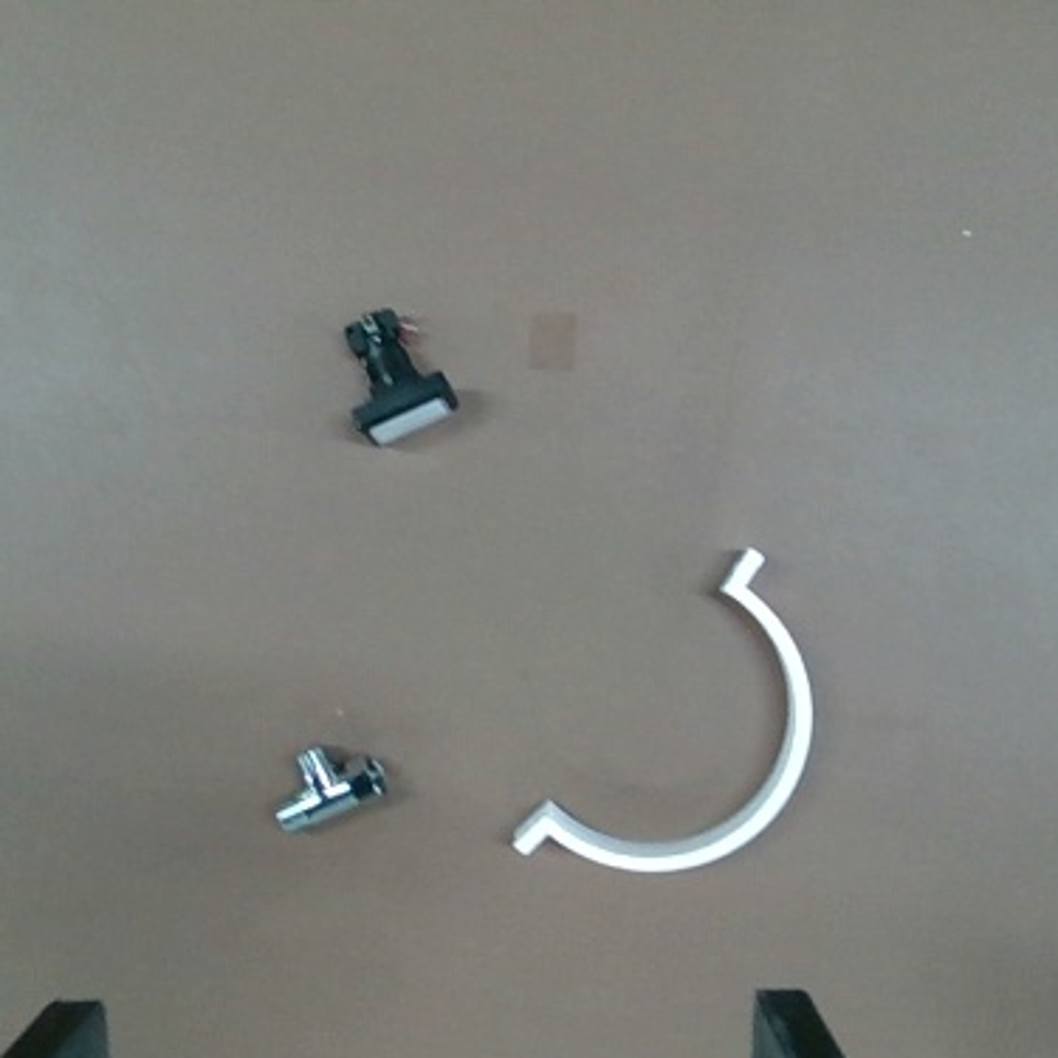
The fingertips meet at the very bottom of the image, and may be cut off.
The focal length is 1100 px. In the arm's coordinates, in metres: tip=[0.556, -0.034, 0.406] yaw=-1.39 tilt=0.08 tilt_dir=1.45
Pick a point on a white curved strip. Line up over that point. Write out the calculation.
White curved strip: at (644, 856)
Where the gripper would land: (543, 675)
Gap right in the image ≈ 0.051 m
Gap up in the image ≈ -0.092 m
Image right, in the arm's axes = (cos(yaw), sin(yaw)) = (cos(-1.39), sin(-1.39)) = (0.180, -0.984)
Image up, in the arm's axes = (-sin(yaw), cos(yaw)) = (0.984, 0.180)
Move = gap right * image right + gap up * image up = 0.051 * (0.180, -0.984) + (-0.092) * (0.984, 0.180) = (-0.081, -0.067) m
Target = tip + move = (0.556, -0.034) + (-0.081, -0.067) = (0.475, -0.101) m
Distance to move = sqrt((-0.081)^2 + (-0.067)^2) = 0.105 m
Lined up to begin with (within 0.02 m)? 0.105 >= 0.02, so no
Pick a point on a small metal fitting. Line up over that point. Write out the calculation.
Small metal fitting: at (342, 780)
Where the gripper would land: (543, 675)
Gap right in the image ≈ -0.104 m
Gap up in the image ≈ -0.052 m
Image right, in the arm's axes = (cos(yaw), sin(yaw)) = (cos(-1.39), sin(-1.39)) = (0.180, -0.984)
Image up, in the arm's axes = (-sin(yaw), cos(yaw)) = (0.984, 0.180)
Move = gap right * image right + gap up * image up = -0.104 * (0.180, -0.984) + (-0.052) * (0.984, 0.180) = (-0.070, 0.093) m
Target = tip + move = (0.556, -0.034) + (-0.070, 0.093) = (0.486, 0.059) m
Distance to move = sqrt((-0.070)^2 + 0.093^2) = 0.116 m
Lined up to begin with (within 0.02 m)? 0.116 >= 0.02, so no
